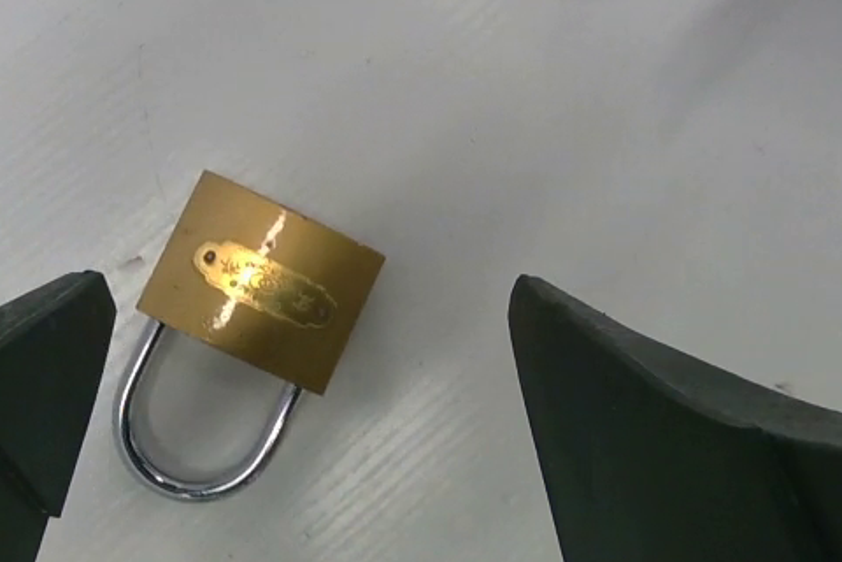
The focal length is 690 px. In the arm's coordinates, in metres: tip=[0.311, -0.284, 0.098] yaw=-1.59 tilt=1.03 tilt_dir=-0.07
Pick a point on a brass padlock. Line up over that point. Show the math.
Brass padlock: at (253, 278)
Where the gripper would land: (297, 290)
Error right in the picture: about -0.014 m
Error up in the picture: about 0.004 m
Picture right, in the arm's axes = (cos(yaw), sin(yaw)) = (cos(-1.59), sin(-1.59)) = (-0.019, -1.000)
Picture up, in the arm's axes = (-sin(yaw), cos(yaw)) = (1.000, -0.019)
Move = error right * picture right + error up * picture up = -0.014 * (-0.019, -1.000) + 0.004 * (1.000, -0.019) = (0.004, 0.014) m
Goal = tip + move = (0.311, -0.284) + (0.004, 0.014) = (0.315, -0.270) m
Length of the move = sqrt(0.004^2 + 0.014^2) = 0.015 m
Already lined up (within 0.02 m)? 0.015 < 0.02, so yes
